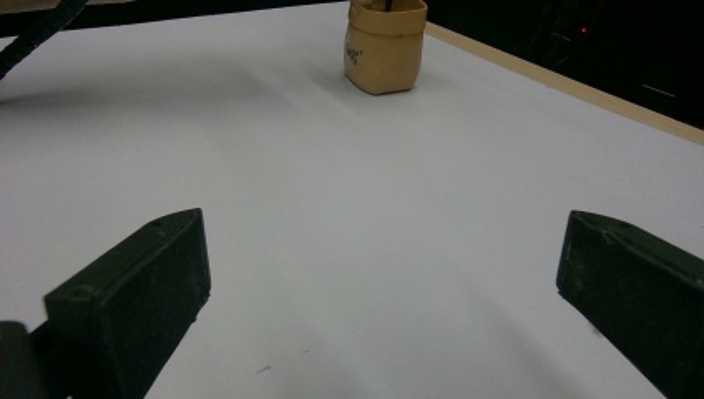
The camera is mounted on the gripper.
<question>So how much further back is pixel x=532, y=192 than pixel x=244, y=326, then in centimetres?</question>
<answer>8.2 cm</answer>
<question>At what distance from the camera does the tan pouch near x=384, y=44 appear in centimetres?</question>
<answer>32.2 cm</answer>
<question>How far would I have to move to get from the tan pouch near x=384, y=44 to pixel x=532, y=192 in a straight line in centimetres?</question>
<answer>18.0 cm</answer>
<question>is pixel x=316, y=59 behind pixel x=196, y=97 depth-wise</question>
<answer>yes</answer>
